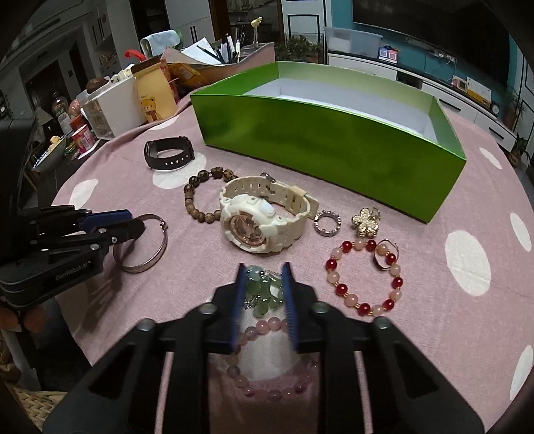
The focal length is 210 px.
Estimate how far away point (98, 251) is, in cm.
9.9
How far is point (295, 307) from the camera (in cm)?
8.2
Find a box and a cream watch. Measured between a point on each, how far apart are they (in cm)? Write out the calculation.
Box: pixel (379, 138), depth ≈ 12.4 cm
Cream watch: pixel (251, 222), depth ≈ 13.0 cm
Offset in the image plane ≈ 10.9 cm
Depth offset = 13.0 - 12.4 = 0.6 cm
Straight-line distance = √(offset in the image plane² + depth offset²) = √(10.9² + 0.6²) = 10.9 cm
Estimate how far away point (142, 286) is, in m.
0.137
